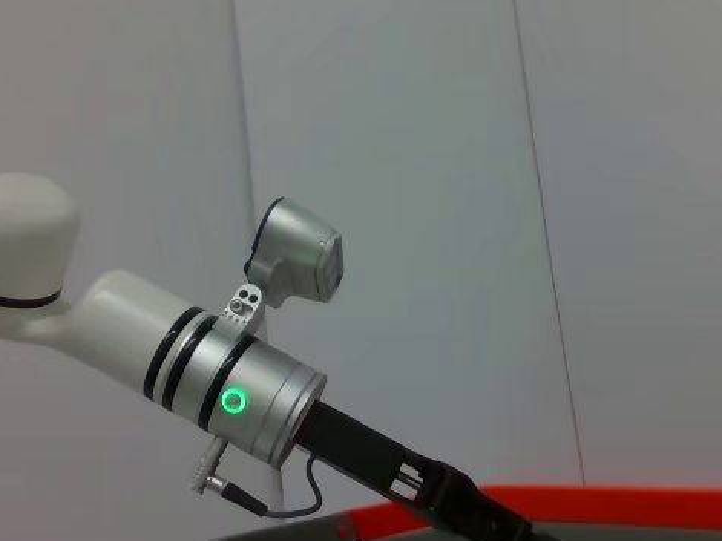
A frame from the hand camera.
Input: How far back from the lens is the spot at (534, 28)?
Output: ~68.7 cm.
Input: What is the direct line distance between the spot at (59, 157) and the spot at (512, 193)?
Output: ~45.8 cm.
Input: Which has the larger depth value, the spot at (109, 80) or the spot at (512, 193)?
Output: The spot at (109, 80).
Input: What depth would a depth sensor at the camera report for the spot at (59, 157)?
Output: ~90.7 cm.
